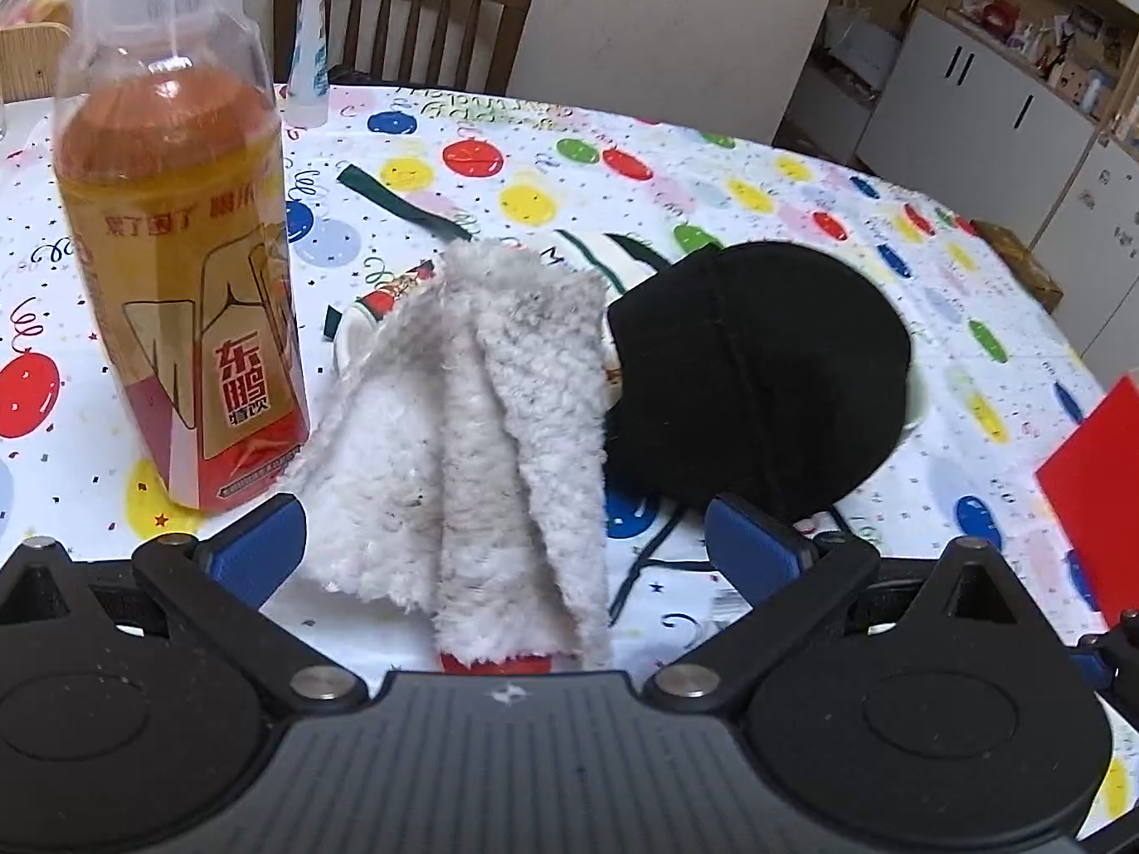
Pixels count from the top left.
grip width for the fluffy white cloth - 0.092 metres
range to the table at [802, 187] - 0.529 metres
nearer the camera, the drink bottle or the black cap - the drink bottle
